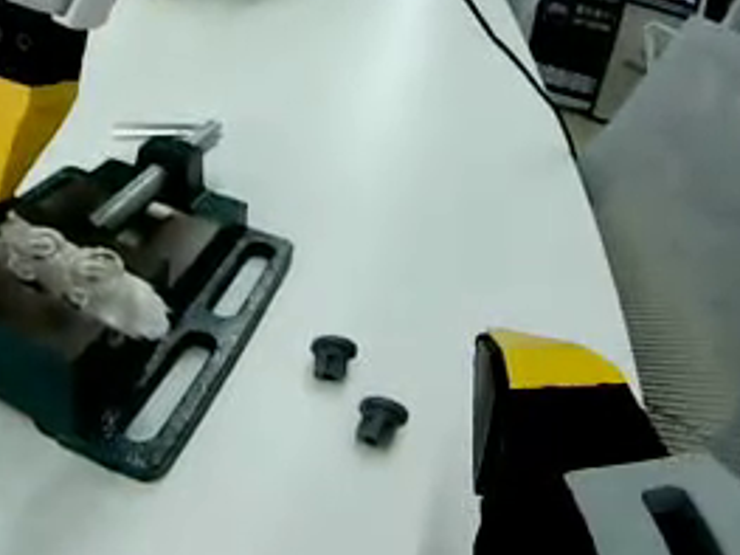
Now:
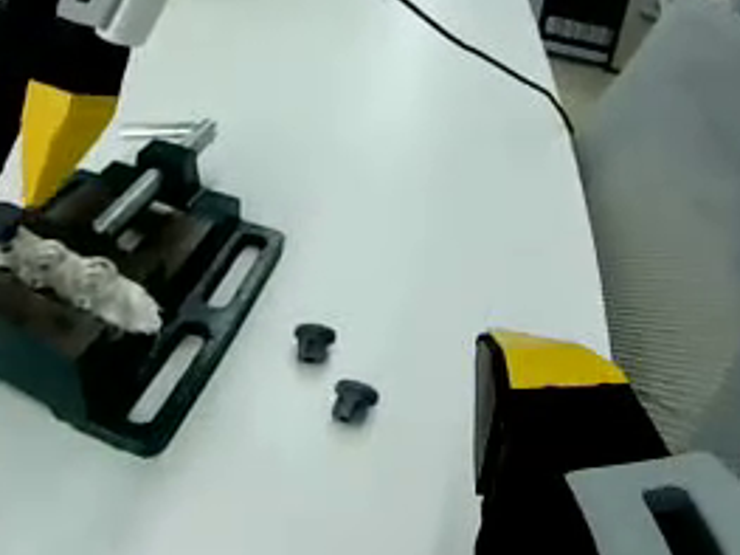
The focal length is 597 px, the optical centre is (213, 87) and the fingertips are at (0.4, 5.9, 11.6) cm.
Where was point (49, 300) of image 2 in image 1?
[40, 294]
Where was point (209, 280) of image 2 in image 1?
[214, 288]
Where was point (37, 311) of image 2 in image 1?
[25, 306]
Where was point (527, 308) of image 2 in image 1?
[531, 313]
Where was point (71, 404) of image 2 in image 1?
[59, 413]
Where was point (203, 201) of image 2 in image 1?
[208, 204]
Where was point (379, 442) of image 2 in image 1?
[405, 463]
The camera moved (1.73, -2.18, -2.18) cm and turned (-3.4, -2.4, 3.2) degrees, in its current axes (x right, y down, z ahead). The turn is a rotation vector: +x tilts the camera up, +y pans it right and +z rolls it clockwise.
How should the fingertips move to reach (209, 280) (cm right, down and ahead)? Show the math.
In image 1: (214, 288)
Lens distortion: small
With the camera's turn undone = (214, 288) rotated by (3.4, 2.4, -3.2) degrees = (249, 248)
Shift in x = 249 - 209 = 40 px
Pixels from centre = 249 - 213 = 36 px
Depth = (focal length * move right - pixels from centre * move ahead) / shift = (597 * 1.73 - 36 * (-2.18)) / 40 = (1032.81 - (-78.48)) / 40 = 1111.29 / 40 = 27.8 cm
Right of the camera ≈ -0.2 cm
Down from the camera ≈ 9.3 cm
From the fingertips = (right, down, depth) - fingertips = (-0.2, 9.3, 27.8) - (0.4, 5.9, 11.6) = (-0.6, 3.4, 16.2) cm
Between the fingers? no
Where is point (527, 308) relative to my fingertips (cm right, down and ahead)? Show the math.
In image 1: (531, 313)
Lens distortion: too large to triangulate
Depth ≈ 27.7 cm
Right of the camera ≈ 17.1 cm
Down from the camera ≈ 12.1 cm
From the fingertips = (right, down, depth) - fingertips = (17.1, 12.1, 27.7) - (0.4, 5.9, 11.6) = (16.7, 6.2, 16.1) cm
Between the fingers? no
